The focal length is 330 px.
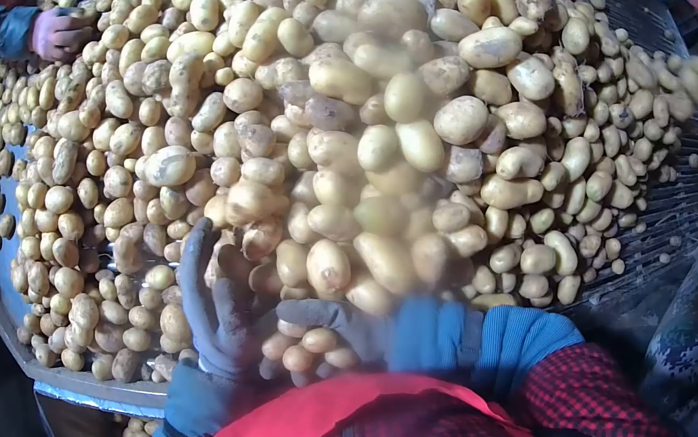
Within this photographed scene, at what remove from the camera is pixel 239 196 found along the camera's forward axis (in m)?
0.320

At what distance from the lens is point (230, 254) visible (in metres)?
0.380

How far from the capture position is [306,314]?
31.9cm

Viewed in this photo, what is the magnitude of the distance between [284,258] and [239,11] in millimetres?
303

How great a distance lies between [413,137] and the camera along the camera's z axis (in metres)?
0.328

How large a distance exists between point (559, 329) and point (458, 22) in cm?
36.5

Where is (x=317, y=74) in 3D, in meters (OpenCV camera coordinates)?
(-0.036, -0.141, 0.309)

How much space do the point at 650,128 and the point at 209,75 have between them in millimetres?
757

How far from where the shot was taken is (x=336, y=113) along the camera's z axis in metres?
0.332

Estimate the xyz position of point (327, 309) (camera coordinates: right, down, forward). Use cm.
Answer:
(-2.4, 9.1, 32.7)

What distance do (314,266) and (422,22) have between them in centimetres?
28.4

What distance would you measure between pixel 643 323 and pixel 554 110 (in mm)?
407

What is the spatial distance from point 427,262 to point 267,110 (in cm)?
27.0

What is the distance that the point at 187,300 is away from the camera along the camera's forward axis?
30.3cm

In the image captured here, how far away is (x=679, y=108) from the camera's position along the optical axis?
0.358m

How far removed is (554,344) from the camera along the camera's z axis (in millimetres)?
288

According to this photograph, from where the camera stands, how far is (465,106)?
0.993 feet

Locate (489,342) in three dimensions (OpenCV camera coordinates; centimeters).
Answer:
(14.6, 13.8, 32.0)
